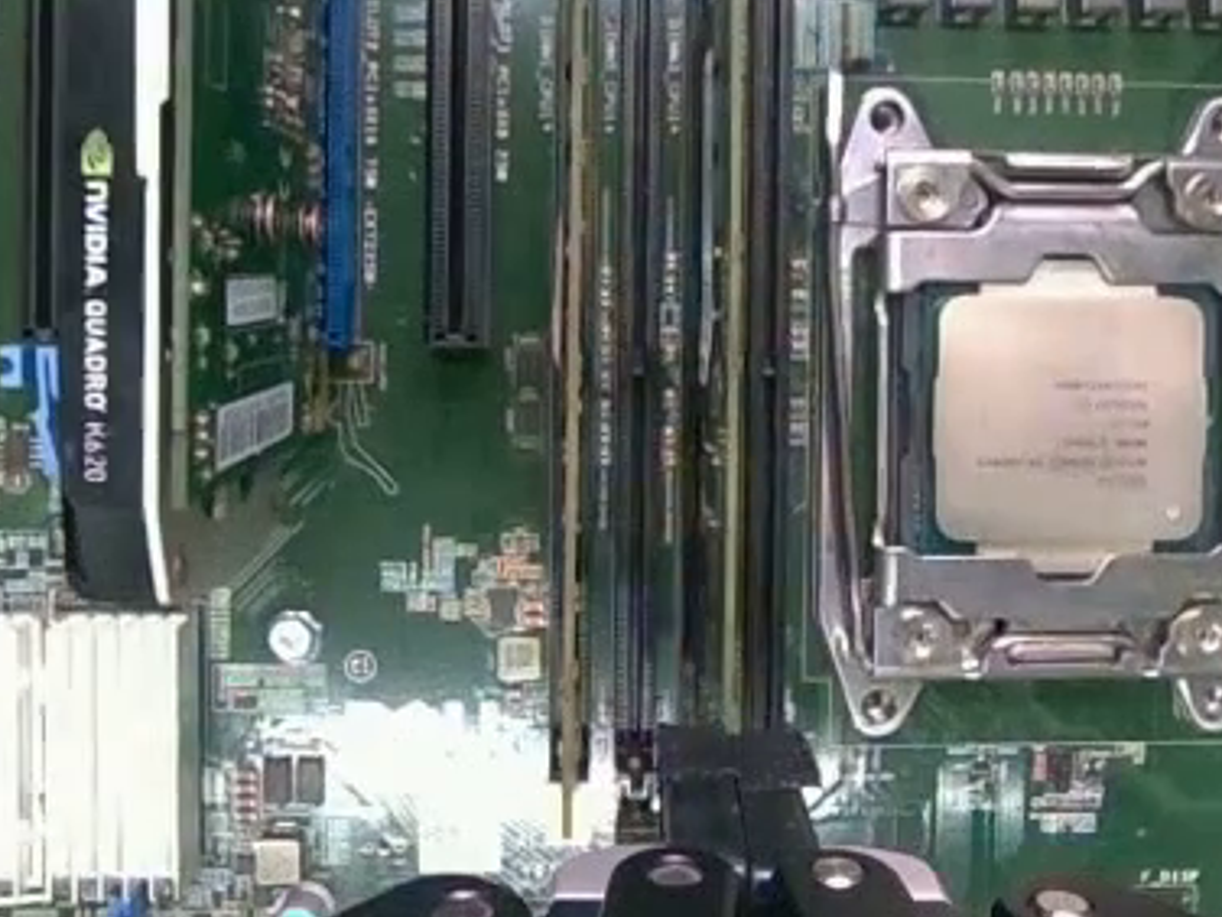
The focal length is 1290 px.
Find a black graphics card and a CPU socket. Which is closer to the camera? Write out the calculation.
Black graphics card: pixel (105, 206), depth ≈ 13.3 cm
CPU socket: pixel (1064, 411), depth ≈ 20.1 cm
Comparison: 13.3 < 20.1
Closer to the camera: black graphics card
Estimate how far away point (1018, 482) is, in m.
0.201
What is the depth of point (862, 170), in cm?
20.5
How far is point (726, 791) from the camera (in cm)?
13.7
